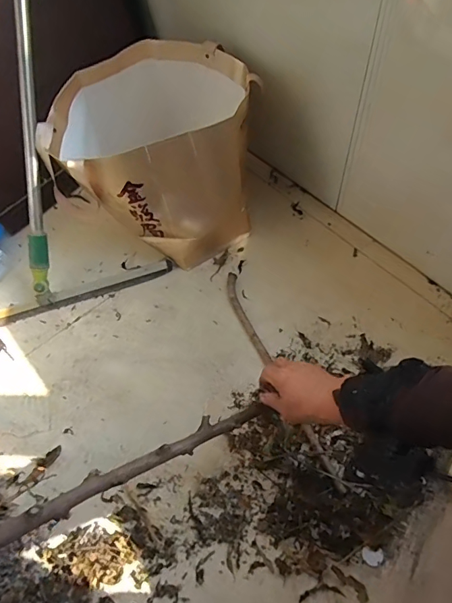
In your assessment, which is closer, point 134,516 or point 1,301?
point 134,516

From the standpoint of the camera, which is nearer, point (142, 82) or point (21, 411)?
point (21, 411)

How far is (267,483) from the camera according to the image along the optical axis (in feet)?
2.169

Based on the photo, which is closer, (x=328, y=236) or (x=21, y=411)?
(x=21, y=411)

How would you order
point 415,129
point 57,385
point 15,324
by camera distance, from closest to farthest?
point 415,129 → point 57,385 → point 15,324

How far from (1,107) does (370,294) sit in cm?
80.7

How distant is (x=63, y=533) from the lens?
2.111 ft

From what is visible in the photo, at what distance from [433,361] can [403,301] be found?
0.409 feet

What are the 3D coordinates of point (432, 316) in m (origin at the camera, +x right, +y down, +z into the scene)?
(0.375, 0.027, 0.796)

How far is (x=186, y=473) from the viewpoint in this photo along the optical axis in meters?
0.674

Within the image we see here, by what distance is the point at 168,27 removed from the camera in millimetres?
1001

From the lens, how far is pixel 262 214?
37.31 inches

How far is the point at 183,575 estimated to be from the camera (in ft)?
1.987

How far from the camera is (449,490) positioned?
0.639 metres

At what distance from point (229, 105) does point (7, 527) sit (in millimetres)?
803

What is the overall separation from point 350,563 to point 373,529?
55mm

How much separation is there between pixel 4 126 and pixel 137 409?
631 mm

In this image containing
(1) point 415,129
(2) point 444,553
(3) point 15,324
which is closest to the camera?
(2) point 444,553

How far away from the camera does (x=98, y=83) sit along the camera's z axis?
0.840 meters

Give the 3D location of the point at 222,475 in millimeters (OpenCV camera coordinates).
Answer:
(-5, 266, 670)

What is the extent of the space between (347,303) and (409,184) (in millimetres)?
232

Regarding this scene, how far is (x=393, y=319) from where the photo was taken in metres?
0.800

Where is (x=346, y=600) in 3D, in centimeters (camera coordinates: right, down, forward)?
(15.9, 39.4, 57.9)
